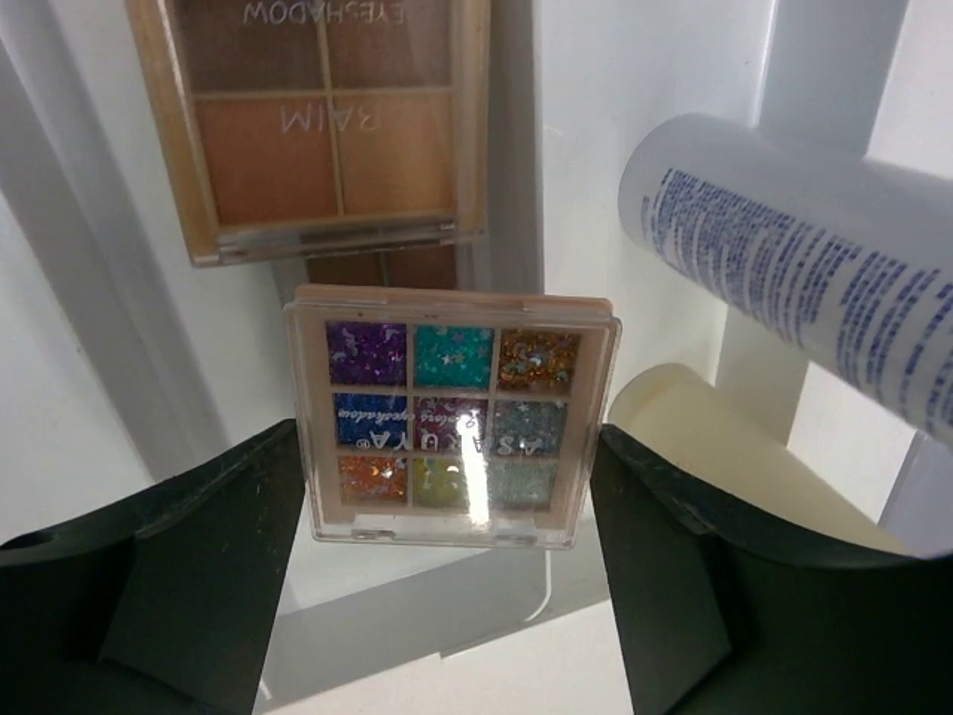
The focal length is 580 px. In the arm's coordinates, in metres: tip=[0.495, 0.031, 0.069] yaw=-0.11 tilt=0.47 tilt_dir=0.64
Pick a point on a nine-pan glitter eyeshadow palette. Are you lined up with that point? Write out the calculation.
Nine-pan glitter eyeshadow palette: pixel (451, 408)
Spot straight below the gripper: (449, 432)
Gap right in the image ≈ -0.003 m
Gap up in the image ≈ 0.016 m
Image right, in the arm's axes = (cos(yaw), sin(yaw)) = (cos(-0.11), sin(-0.11)) = (0.994, -0.110)
Image up, in the arm's axes = (-sin(yaw), cos(yaw)) = (0.110, 0.994)
Move = gap right × image right + gap up × image up = -0.003 × (0.994, -0.110) + 0.016 × (0.110, 0.994) = (-0.001, 0.016) m
New position = tip + move = (0.495, 0.031) + (-0.001, 0.016) = (0.494, 0.047) m
Length of the move = √((-0.001)² + 0.016²) = 0.016 m
Lined up (within 0.02 m)? 0.016 < 0.02, so yes
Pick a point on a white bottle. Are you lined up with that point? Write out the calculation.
White bottle: pixel (825, 245)
Spot straight below the gripper: (449, 432)
Gap right in the image ≈ 0.066 m
Gap up in the image ≈ 0.055 m
Image right, in the arm's axes = (cos(yaw), sin(yaw)) = (cos(-0.11), sin(-0.11)) = (0.994, -0.110)
Image up, in the arm's axes = (-sin(yaw), cos(yaw)) = (0.110, 0.994)
Move = gap right × image right + gap up × image up = 0.066 × (0.994, -0.110) + 0.055 × (0.110, 0.994) = (0.072, 0.047) m
New position = tip + move = (0.495, 0.031) + (0.072, 0.047) = (0.567, 0.078) m
Length of the move = √(0.072² + 0.047²) = 0.086 m
Lined up (within 0.02 m)? 0.086 ≥ 0.02, so no
